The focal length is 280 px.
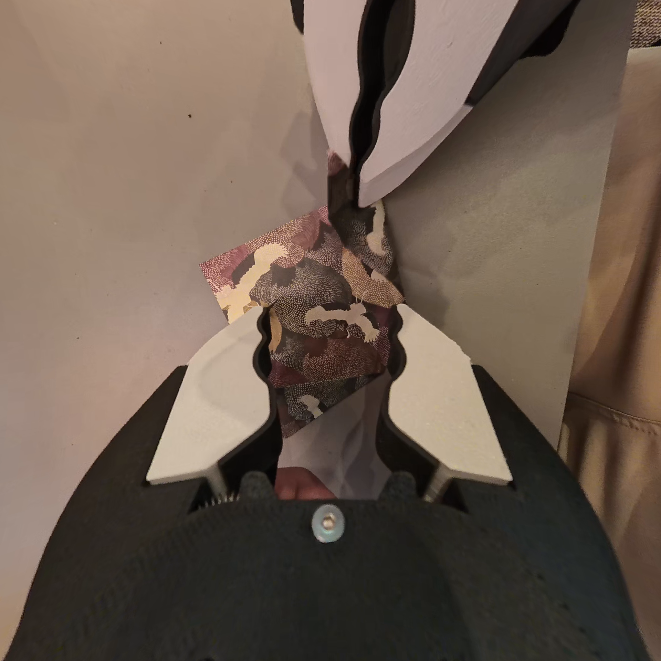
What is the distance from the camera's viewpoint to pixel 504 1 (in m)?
0.07

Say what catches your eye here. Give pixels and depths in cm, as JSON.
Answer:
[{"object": "pale table", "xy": [125, 214], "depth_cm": 13.8}, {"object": "patterned paper", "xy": [322, 296], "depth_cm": 14.4}]

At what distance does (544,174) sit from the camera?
0.13 metres

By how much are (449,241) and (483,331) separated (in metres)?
0.05

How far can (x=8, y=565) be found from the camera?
17.0 cm

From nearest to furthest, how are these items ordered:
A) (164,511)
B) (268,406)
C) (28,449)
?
(164,511) → (268,406) → (28,449)

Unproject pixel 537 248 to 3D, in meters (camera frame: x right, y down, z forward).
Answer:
(0.104, -0.041, 0.140)

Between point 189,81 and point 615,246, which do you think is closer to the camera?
point 189,81

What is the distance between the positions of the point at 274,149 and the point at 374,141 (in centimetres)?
5.5

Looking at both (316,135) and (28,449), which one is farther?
(28,449)

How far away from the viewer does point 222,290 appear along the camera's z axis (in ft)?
0.47

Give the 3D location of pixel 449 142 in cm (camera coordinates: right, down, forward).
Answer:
(5.7, -9.0, 13.2)

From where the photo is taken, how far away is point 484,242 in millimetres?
140

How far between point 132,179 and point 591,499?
13.41 inches

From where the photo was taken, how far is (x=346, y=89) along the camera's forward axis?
9.4 cm

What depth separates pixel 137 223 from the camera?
139 millimetres

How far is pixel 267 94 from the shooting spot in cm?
13.0

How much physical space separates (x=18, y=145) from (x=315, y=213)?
0.14m
